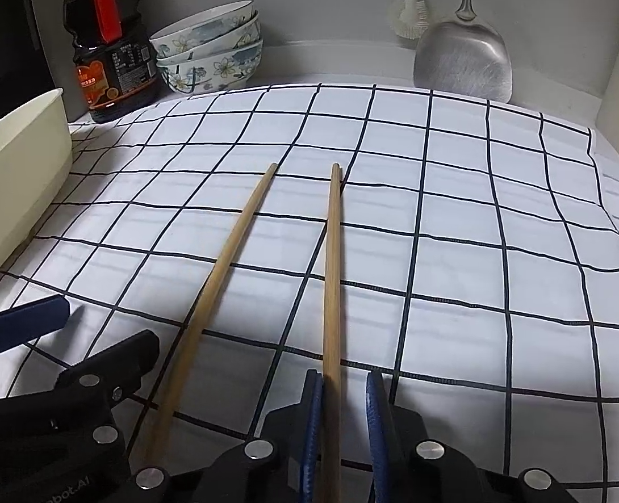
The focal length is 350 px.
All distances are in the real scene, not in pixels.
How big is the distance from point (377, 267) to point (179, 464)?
0.397 feet

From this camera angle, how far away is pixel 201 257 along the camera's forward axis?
176 mm

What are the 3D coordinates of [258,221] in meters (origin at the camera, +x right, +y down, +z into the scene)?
(-0.028, -0.017, 0.192)

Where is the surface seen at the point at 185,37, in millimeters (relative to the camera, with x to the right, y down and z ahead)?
(-119, -206, 271)

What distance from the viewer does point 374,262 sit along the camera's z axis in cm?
16.4

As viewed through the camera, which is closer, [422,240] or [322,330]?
[322,330]

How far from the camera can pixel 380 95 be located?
26.3cm

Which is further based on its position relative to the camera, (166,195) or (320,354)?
(166,195)

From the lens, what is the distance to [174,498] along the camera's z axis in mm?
59

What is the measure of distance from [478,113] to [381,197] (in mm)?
129

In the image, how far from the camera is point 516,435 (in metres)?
0.10

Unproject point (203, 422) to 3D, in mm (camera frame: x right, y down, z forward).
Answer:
(-41, 62, 116)

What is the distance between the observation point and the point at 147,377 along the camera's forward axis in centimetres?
13.0

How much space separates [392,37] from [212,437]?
408 millimetres

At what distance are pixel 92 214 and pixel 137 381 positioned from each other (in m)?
0.16

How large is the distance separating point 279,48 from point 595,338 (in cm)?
41.9

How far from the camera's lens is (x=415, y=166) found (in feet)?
0.72

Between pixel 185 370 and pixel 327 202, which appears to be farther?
pixel 327 202

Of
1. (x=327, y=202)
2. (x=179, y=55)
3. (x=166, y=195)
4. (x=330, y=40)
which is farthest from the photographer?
(x=330, y=40)

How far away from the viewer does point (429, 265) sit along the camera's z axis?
160 mm

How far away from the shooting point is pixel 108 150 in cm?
29.0

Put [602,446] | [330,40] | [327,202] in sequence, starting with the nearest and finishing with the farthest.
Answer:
[602,446] → [327,202] → [330,40]

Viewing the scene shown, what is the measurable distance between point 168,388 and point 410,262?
0.12m
